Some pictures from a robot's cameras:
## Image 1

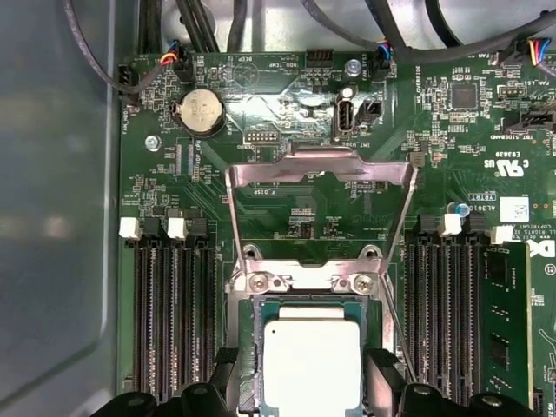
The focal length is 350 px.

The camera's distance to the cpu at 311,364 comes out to 15.0 cm.
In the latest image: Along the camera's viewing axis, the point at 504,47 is 15.6 cm out.
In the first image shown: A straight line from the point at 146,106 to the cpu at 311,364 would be 14.1 cm long.
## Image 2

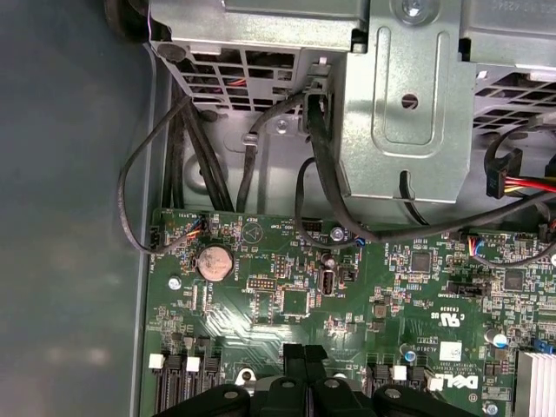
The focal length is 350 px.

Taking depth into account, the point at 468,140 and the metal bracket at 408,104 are 2.6 cm apart.
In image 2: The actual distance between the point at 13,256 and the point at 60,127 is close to 4.6 cm.
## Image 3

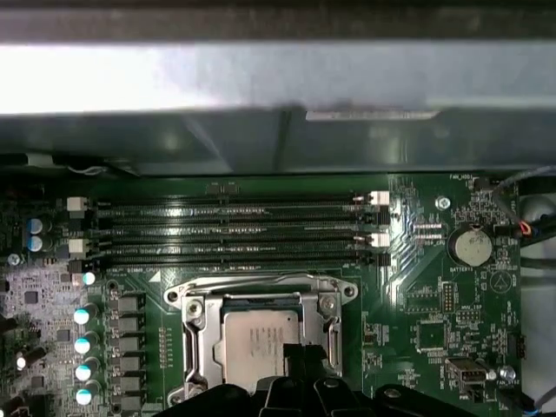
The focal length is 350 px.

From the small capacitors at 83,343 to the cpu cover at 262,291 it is 9.4 cm.
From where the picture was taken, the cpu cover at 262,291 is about 18.1 cm away.
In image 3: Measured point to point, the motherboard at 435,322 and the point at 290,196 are 10.5 cm apart.
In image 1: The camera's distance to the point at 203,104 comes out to 15.7 cm.
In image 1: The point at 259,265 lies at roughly 15.5 cm from the camera.
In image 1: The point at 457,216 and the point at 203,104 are 12.0 cm apart.
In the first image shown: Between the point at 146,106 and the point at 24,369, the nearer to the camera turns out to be the point at 24,369.
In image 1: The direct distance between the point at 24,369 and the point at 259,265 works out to 9.0 cm.
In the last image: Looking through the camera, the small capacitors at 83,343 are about 17.3 cm away.
